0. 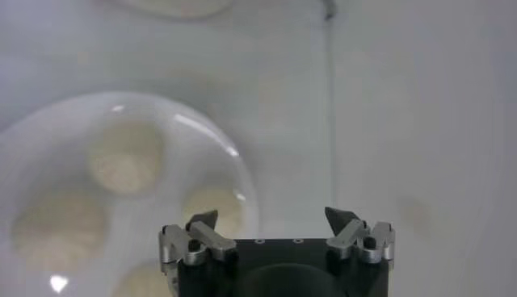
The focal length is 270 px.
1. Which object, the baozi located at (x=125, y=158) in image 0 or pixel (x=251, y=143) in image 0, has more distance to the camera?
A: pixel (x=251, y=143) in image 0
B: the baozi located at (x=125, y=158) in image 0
A
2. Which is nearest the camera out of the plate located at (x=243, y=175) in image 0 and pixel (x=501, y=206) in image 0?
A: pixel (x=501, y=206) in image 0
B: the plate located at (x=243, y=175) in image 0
A
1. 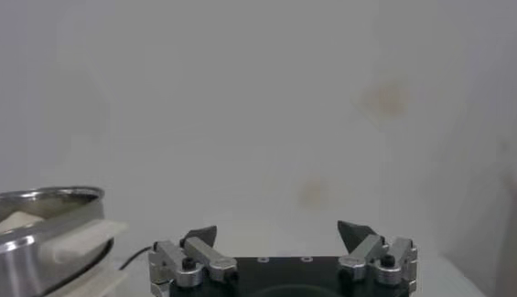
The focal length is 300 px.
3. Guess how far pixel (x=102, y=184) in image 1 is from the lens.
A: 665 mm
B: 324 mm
A
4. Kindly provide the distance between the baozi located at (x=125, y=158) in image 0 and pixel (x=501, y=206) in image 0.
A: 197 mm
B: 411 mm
B
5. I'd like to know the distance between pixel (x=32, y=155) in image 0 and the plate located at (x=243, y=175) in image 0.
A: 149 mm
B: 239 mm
B
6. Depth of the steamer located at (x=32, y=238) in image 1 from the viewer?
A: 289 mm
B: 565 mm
A
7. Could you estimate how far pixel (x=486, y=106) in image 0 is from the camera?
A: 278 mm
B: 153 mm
A
